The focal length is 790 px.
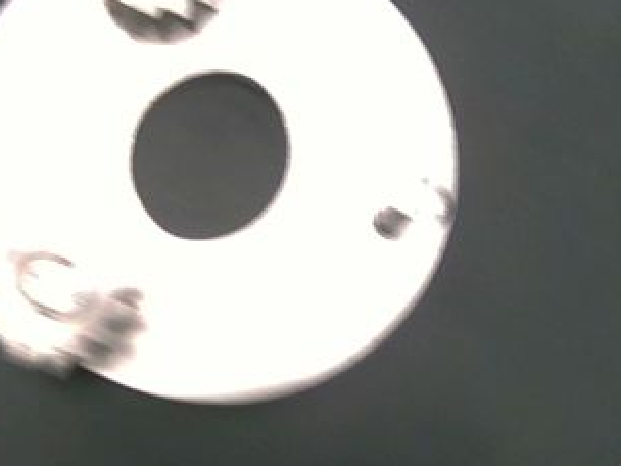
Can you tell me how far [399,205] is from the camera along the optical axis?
228 mm

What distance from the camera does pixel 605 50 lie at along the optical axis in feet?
0.804

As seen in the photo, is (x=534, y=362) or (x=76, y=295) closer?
(x=76, y=295)

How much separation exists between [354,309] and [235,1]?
94 millimetres

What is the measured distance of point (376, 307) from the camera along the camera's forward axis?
0.739 ft

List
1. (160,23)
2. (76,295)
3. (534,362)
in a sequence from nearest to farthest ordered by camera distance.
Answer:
(76,295)
(160,23)
(534,362)

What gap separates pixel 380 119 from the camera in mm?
229

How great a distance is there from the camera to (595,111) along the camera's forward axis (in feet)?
0.799

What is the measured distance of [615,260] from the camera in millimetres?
242

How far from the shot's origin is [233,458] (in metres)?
0.221

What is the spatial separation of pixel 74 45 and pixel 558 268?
0.506 ft

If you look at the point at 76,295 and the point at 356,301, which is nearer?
the point at 76,295

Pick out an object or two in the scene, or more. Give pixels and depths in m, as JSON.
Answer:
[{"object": "flat round silver disc", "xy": [295, 301], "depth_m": 0.222}]

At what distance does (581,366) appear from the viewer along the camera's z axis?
0.782 feet

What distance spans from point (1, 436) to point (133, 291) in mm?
55

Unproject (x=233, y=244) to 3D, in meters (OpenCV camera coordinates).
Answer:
(-0.022, 0.003, 0.221)

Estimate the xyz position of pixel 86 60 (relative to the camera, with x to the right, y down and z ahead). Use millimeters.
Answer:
(-63, -49, 219)

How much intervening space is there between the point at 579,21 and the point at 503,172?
52 millimetres
